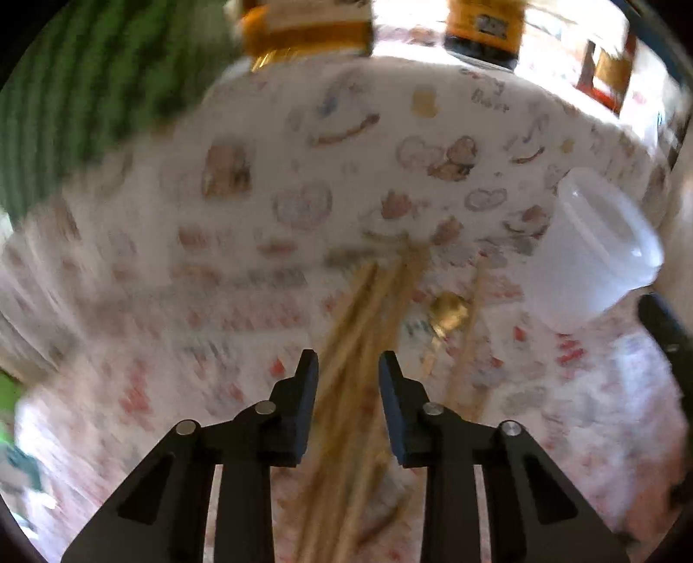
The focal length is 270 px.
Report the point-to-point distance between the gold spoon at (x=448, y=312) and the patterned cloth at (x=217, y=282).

0.163 m

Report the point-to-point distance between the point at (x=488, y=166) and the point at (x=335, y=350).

0.147 m

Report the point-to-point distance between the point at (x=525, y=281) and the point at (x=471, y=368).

0.084 m

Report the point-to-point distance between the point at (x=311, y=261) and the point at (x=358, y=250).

0.034 m

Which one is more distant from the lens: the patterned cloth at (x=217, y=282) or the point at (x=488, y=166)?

the patterned cloth at (x=217, y=282)

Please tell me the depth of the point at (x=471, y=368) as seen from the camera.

0.134 m

